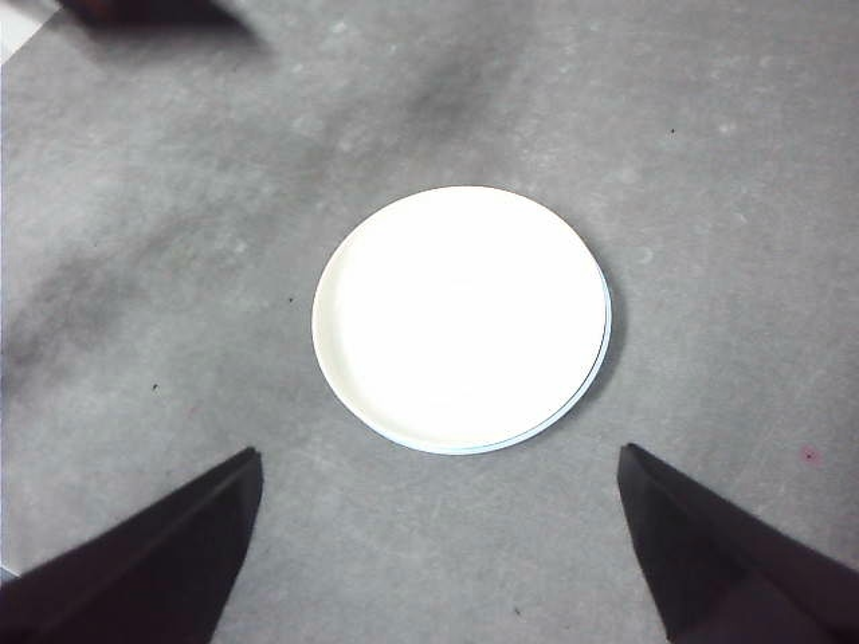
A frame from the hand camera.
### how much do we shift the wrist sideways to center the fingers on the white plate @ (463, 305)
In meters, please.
0.017 m to the right

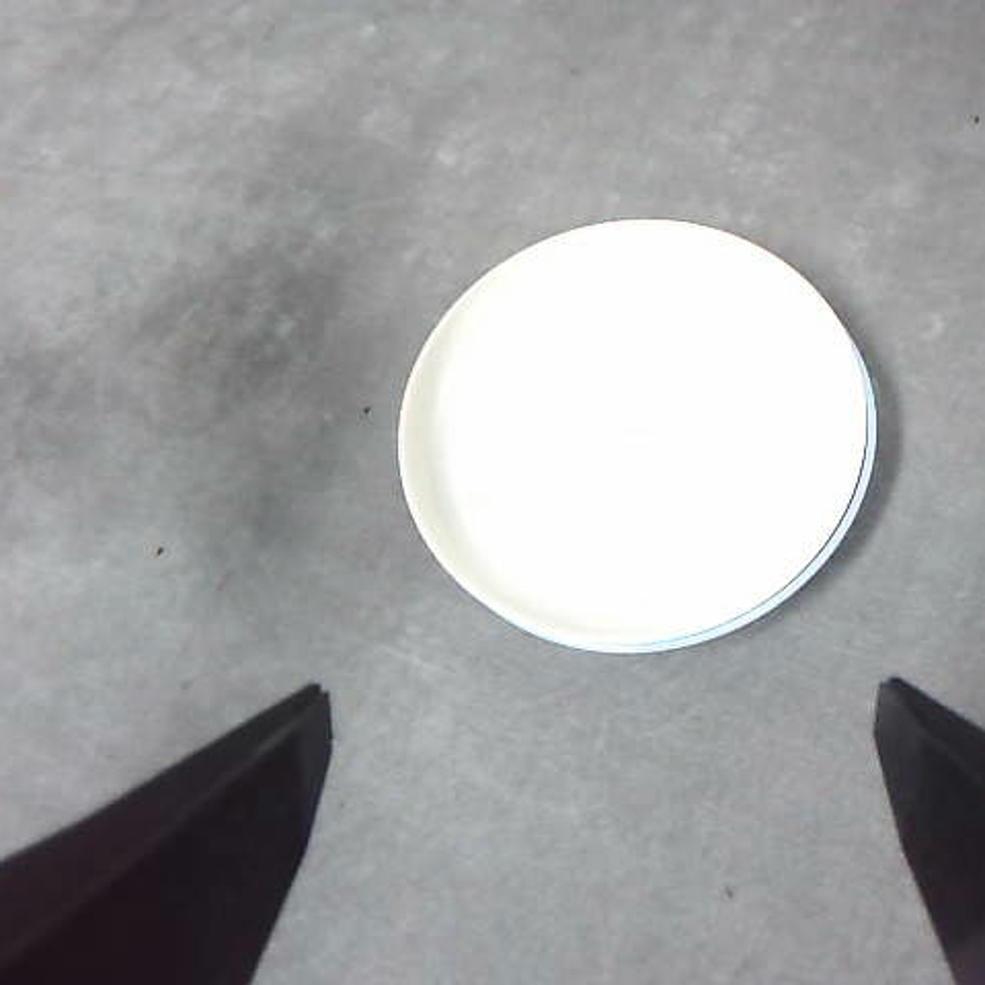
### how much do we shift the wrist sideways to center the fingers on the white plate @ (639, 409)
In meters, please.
0.017 m to the right

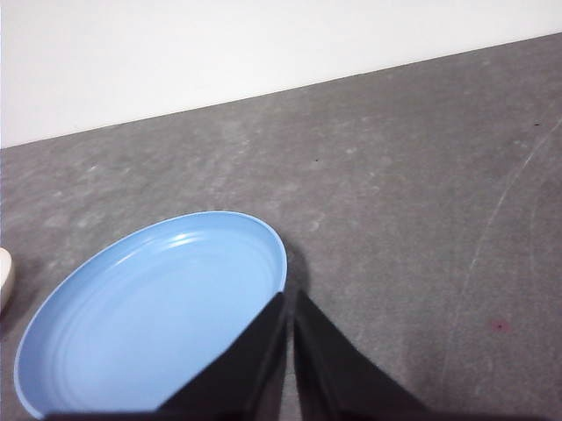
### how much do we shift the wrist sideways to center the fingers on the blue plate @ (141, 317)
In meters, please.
0.113 m to the left

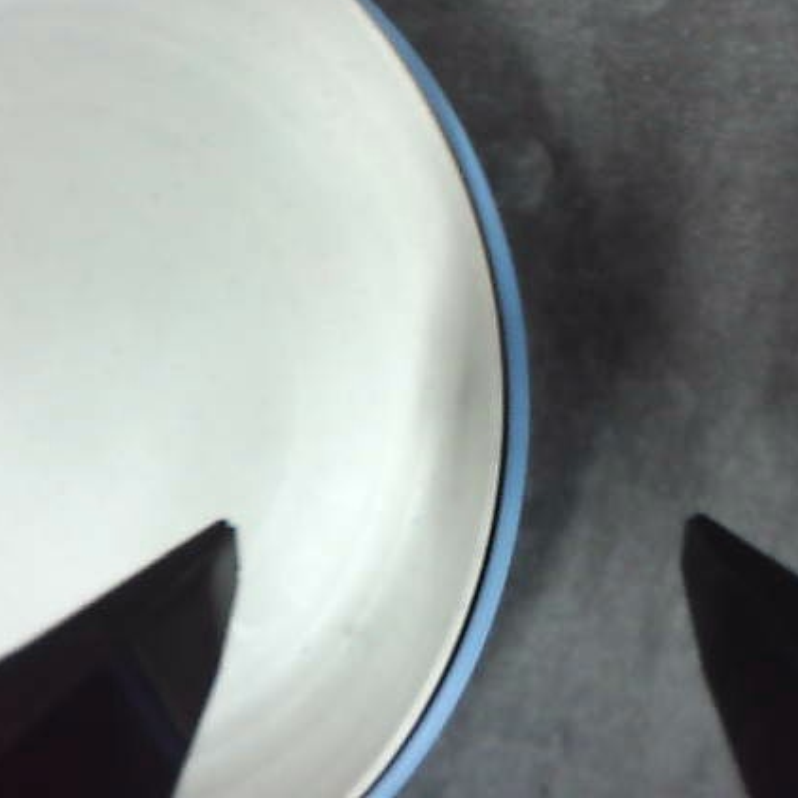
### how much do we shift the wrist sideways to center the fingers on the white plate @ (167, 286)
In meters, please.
0.064 m to the left

